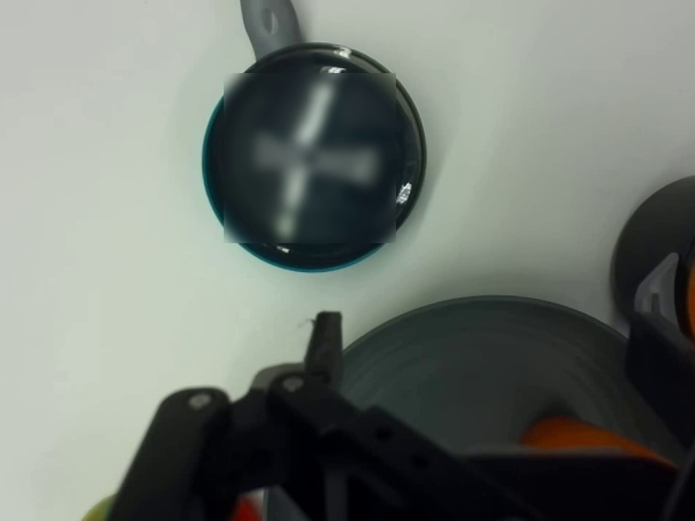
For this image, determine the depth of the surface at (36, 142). Approx. 31 cm
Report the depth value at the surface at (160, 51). Approx. 31 cm
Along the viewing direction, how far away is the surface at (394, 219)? Approx. 29 cm
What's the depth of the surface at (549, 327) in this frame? Approx. 30 cm
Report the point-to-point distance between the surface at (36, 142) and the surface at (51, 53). Approx. 5 cm
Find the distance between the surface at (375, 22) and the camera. Approx. 30 cm
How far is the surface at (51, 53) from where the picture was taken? Approx. 31 cm
